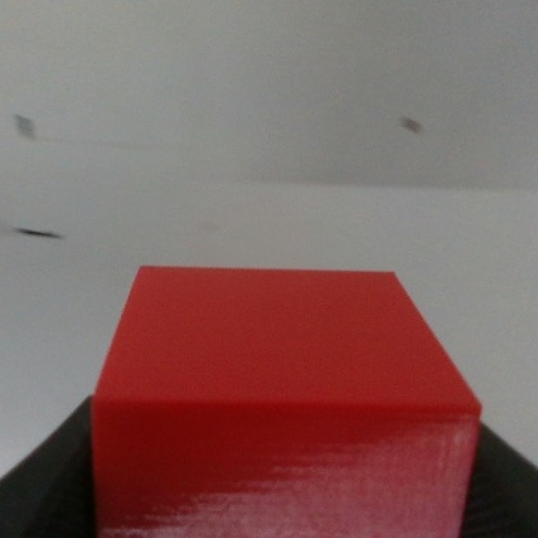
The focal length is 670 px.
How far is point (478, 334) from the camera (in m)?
0.208
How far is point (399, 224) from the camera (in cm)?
20.0
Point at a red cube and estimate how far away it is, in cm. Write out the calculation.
Position in the image: (284, 426)
Endpoints: (93, 402), (477, 402)
Size in the image = 477 − 93 = 384 px
Physical size ≈ 6.0 cm
Depth = focal length × physical size / size in the image = 670 × 6.0 / 384 = 10.5 cm
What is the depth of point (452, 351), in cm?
21.1
